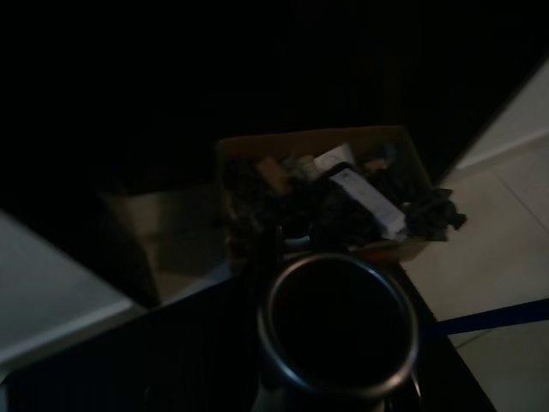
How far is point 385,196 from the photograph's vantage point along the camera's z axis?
648mm

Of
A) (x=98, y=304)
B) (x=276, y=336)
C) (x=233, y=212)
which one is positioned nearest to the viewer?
(x=276, y=336)

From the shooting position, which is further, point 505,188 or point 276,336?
point 505,188

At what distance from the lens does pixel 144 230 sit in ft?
2.568

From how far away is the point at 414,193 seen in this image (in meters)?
0.671

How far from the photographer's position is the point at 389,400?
0.244 feet

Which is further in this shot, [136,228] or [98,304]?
[136,228]

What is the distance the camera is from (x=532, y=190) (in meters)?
0.854

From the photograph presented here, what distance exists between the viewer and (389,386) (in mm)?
63

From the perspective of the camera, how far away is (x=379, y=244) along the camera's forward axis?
24.59 inches

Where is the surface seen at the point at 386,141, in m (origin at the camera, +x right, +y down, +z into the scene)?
(0.250, -0.145, 0.775)

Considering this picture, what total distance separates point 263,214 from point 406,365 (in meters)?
0.654

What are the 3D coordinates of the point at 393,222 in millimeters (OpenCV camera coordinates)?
(208, 30, 607)

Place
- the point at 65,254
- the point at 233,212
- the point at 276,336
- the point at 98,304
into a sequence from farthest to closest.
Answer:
the point at 233,212, the point at 98,304, the point at 65,254, the point at 276,336

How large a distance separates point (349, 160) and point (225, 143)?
0.277m

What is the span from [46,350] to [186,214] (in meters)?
0.375

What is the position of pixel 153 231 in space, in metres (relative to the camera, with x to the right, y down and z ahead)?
(-0.279, 0.059, 0.782)

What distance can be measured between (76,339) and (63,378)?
0.234ft

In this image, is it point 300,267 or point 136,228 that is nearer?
point 300,267

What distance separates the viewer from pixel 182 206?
80.9cm

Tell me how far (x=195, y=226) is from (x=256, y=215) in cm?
16.0

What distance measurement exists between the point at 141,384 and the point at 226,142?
0.494 metres

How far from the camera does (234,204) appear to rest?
74.7 cm
